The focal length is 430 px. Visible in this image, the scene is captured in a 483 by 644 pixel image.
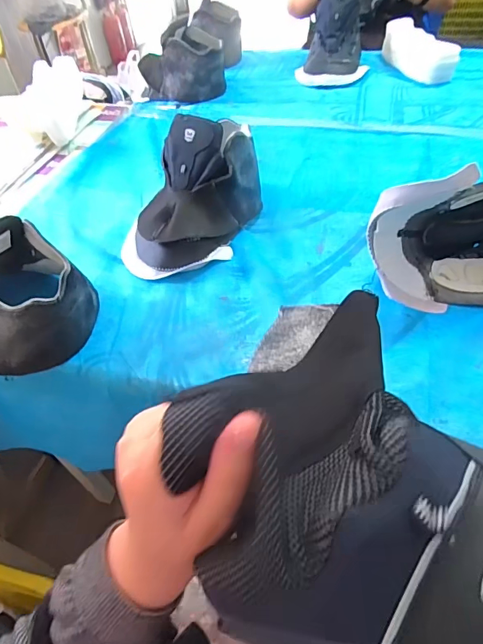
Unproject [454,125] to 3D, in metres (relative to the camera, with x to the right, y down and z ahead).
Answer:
(0.465, -0.428, 0.931)

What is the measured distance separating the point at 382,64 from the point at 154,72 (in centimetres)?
63.6

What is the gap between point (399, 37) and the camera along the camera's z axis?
44.82 inches

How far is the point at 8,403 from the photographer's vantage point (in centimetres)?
70.9

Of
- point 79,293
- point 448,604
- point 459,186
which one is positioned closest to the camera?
point 448,604

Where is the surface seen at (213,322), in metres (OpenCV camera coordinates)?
(-0.039, 0.001, 0.599)

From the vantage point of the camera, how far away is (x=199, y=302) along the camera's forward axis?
63.2 cm

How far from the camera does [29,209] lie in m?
0.819

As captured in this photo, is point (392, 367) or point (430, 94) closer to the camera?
point (392, 367)

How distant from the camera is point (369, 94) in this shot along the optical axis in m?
1.064

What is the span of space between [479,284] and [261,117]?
25.21 inches

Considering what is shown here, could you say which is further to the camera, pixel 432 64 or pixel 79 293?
pixel 432 64

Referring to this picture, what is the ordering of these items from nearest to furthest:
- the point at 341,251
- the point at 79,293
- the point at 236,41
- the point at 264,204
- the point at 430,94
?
the point at 79,293 → the point at 341,251 → the point at 264,204 → the point at 430,94 → the point at 236,41

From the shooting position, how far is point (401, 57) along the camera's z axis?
112.8cm

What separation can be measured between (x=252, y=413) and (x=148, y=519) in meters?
0.076

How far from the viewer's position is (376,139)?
90.9 centimetres

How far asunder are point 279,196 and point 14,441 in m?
0.643

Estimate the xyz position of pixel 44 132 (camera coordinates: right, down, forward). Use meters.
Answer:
(-0.453, -0.435, 0.979)

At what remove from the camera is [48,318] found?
51.6cm

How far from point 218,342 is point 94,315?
0.625 ft

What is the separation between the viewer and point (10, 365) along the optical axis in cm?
54.2

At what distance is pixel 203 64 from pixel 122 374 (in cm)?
87.6

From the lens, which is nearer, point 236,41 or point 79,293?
point 79,293
